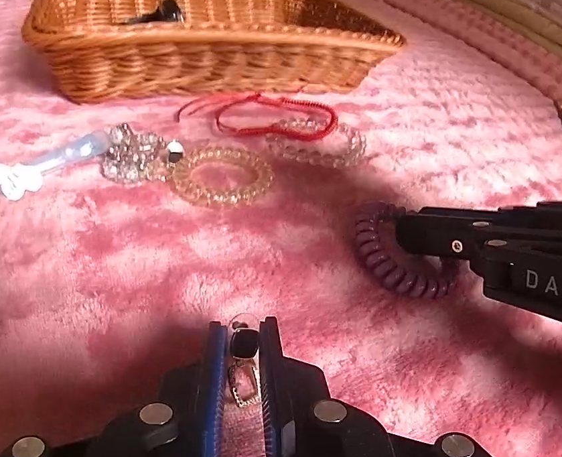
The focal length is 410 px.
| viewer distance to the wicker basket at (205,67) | 26 cm |
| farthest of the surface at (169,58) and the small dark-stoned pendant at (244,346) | the surface at (169,58) |
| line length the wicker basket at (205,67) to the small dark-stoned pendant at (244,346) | 21 cm |
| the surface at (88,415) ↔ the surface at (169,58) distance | 21 cm |
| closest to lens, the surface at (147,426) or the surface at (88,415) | the surface at (147,426) |
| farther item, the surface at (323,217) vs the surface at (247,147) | the surface at (247,147) |
